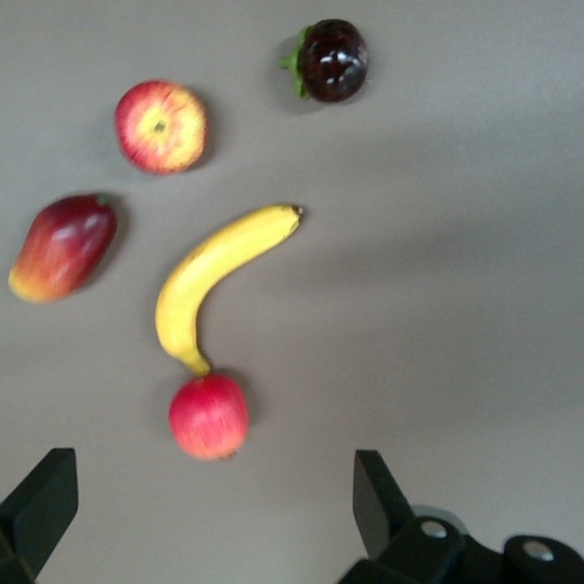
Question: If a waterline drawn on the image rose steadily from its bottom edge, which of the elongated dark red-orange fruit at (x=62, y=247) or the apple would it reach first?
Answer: the elongated dark red-orange fruit

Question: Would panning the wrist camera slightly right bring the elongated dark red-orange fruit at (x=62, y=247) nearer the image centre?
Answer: no

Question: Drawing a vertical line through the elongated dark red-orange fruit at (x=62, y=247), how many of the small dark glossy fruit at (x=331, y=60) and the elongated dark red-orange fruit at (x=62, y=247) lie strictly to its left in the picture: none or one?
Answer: none

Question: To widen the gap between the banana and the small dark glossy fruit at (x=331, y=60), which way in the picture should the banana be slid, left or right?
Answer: left

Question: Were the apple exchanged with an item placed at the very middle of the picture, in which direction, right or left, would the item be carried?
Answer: left

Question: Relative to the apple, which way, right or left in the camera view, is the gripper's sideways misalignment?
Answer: right

